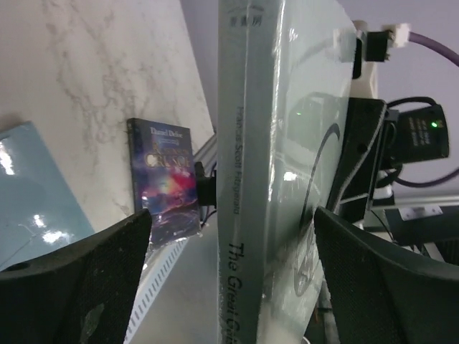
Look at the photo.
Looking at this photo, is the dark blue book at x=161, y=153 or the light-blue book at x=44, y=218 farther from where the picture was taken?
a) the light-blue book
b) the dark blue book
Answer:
b) the dark blue book
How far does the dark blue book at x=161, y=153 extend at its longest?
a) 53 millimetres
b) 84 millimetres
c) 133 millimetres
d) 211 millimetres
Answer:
d) 211 millimetres
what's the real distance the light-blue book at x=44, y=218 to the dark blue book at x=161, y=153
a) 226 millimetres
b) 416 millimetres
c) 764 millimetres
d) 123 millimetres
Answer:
a) 226 millimetres
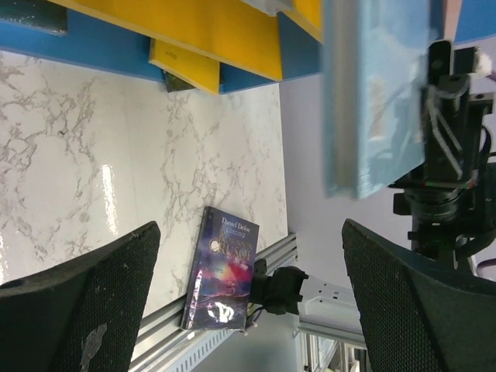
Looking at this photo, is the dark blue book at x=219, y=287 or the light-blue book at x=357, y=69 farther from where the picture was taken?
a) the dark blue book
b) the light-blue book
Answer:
a) the dark blue book
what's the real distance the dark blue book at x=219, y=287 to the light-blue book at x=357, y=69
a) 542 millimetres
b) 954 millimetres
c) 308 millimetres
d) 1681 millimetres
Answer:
a) 542 millimetres
